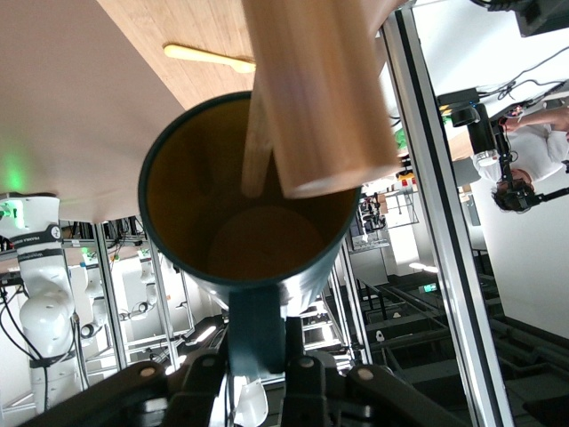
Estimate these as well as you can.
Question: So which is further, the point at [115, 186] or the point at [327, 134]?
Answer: the point at [115, 186]

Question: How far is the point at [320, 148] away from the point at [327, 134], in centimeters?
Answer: 0.3 cm

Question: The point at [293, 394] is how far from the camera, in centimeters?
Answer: 9.3 cm

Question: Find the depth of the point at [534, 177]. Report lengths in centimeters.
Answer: 139.1 cm

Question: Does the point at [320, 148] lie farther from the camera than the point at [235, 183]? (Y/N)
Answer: N

